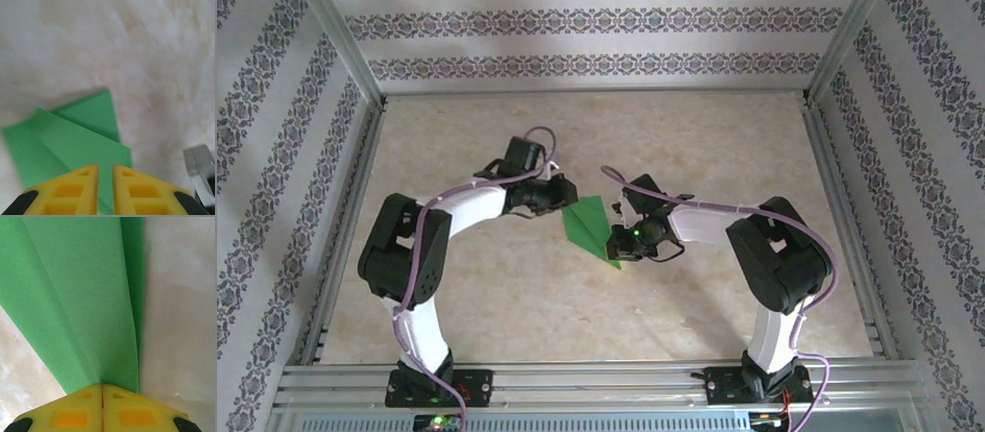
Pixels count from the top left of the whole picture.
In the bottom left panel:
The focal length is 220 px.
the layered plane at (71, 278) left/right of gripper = left
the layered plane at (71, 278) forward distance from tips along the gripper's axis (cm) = 1.4
